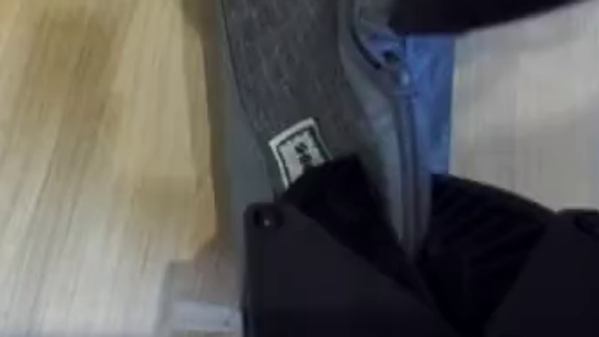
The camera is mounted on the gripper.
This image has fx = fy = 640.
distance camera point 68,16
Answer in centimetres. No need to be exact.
27 cm

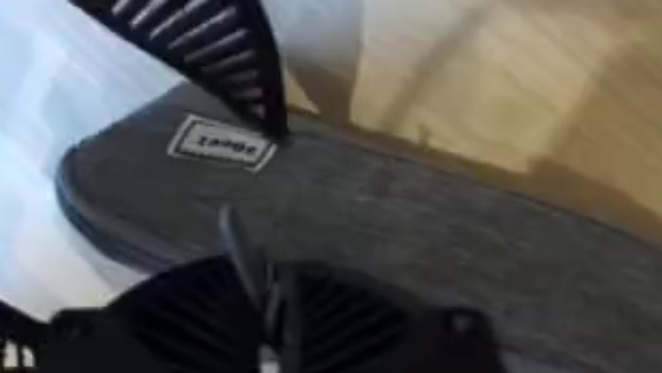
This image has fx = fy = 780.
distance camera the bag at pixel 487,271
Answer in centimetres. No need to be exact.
23 cm

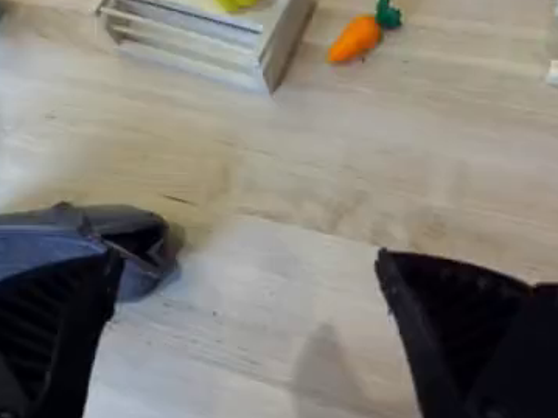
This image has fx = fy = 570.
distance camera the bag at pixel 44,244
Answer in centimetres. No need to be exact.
45 cm

